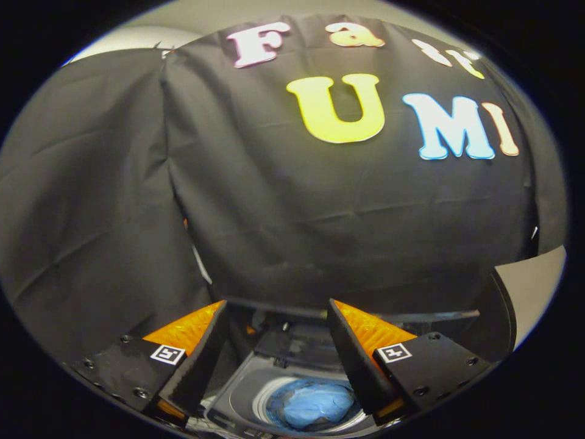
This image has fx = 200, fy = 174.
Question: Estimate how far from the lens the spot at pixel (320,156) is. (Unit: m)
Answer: The spot at pixel (320,156) appears at a camera distance of 0.623 m.

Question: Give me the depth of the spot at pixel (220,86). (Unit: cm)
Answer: The estimated depth of the spot at pixel (220,86) from the camera is 51.6 cm.

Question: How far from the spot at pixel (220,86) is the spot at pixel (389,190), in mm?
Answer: The estimated distance from the spot at pixel (220,86) to the spot at pixel (389,190) is 746 mm.

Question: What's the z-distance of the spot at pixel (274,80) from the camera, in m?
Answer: The z-distance from the camera to the spot at pixel (274,80) is 0.529 m.

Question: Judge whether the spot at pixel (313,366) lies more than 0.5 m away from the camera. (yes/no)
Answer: no

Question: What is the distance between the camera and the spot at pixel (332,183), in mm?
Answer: From where the picture was taken, the spot at pixel (332,183) is about 646 mm away.

